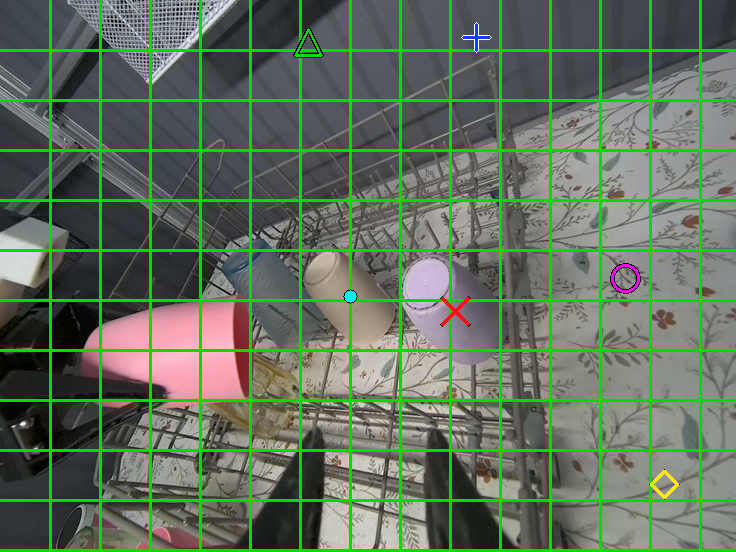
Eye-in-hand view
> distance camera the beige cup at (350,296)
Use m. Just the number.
0.345
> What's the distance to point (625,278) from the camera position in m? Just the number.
0.308
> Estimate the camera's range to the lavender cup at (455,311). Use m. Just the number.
0.246
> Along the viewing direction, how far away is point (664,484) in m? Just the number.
0.228
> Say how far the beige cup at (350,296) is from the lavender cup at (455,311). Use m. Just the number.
0.134
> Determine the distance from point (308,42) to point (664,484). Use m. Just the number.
0.634
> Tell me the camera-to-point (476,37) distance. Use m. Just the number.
0.435
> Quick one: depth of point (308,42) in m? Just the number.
0.481
